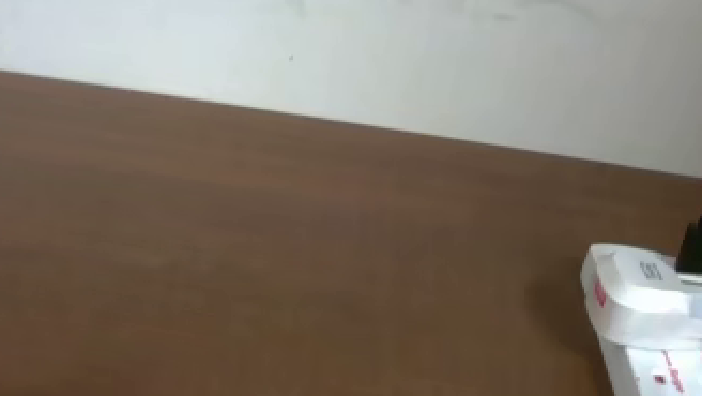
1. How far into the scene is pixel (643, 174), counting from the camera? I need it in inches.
Its depth is about 24.2 inches.
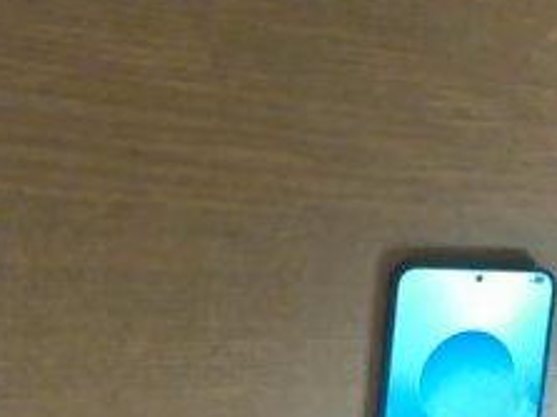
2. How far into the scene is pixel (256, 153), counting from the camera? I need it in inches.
Its depth is about 12.5 inches.
